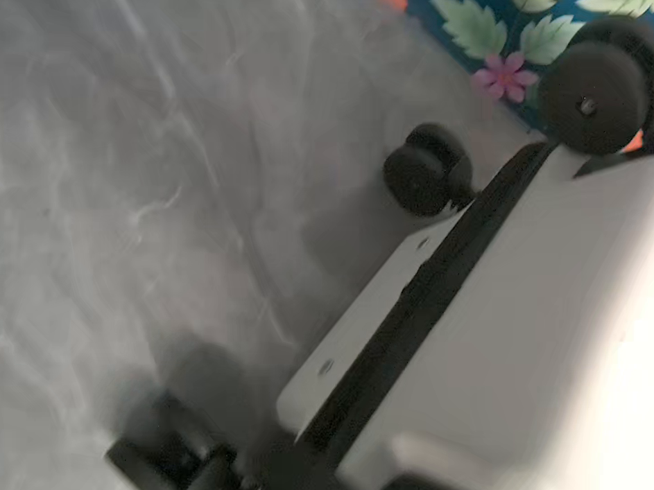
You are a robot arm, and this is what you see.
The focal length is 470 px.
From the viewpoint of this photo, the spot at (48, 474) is 28cm away.
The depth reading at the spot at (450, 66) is 46cm.
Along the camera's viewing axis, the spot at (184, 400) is 31cm out.
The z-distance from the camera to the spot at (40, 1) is 33cm.
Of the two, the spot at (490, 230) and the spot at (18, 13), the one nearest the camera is the spot at (490, 230).
